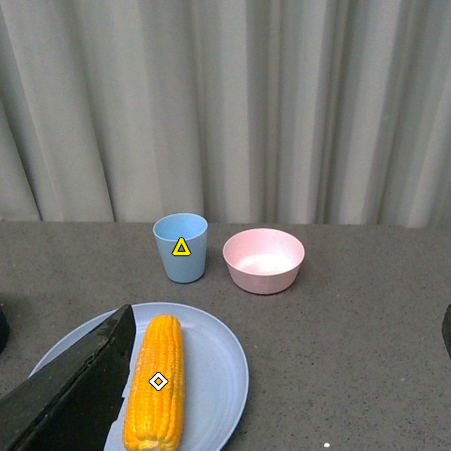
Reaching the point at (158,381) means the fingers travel 3.8 inches to the left, 9.1 inches down and 6.2 inches forward.
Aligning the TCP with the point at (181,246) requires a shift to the left.
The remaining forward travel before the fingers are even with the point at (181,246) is 14.0 inches.
